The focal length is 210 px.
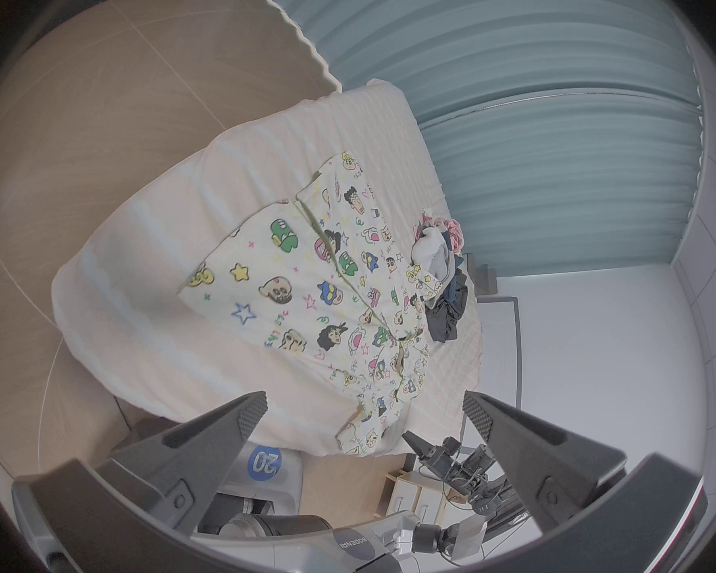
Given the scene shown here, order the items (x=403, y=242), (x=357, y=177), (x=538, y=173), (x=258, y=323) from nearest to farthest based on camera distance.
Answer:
1. (x=258, y=323)
2. (x=357, y=177)
3. (x=403, y=242)
4. (x=538, y=173)

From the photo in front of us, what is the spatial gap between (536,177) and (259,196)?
181.1 cm

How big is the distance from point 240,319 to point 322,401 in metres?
0.187

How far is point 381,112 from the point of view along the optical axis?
0.631 metres

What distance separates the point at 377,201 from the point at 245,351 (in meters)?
0.468

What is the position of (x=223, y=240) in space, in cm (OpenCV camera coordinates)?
(-15.4, -5.3, 21.5)

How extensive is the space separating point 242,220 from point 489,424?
0.295m

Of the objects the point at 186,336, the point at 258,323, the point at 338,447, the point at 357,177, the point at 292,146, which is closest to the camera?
the point at 186,336

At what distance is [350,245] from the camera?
417mm

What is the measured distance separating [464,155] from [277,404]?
1727 mm

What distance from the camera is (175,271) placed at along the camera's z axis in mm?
171

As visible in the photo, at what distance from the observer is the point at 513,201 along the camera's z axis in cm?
136.0

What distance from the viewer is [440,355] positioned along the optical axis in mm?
874

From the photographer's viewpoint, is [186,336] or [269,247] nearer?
[186,336]

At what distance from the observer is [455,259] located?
0.787 metres

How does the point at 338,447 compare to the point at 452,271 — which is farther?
the point at 452,271

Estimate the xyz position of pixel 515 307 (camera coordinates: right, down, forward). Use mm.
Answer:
(1527, 194, 1723)

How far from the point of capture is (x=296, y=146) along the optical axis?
1.055 feet

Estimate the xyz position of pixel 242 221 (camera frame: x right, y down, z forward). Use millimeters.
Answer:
(-143, -80, 236)

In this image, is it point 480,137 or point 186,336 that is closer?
point 186,336

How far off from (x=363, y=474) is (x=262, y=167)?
5.128 feet

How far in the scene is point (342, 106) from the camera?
0.452 metres

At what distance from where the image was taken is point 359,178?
0.463 m
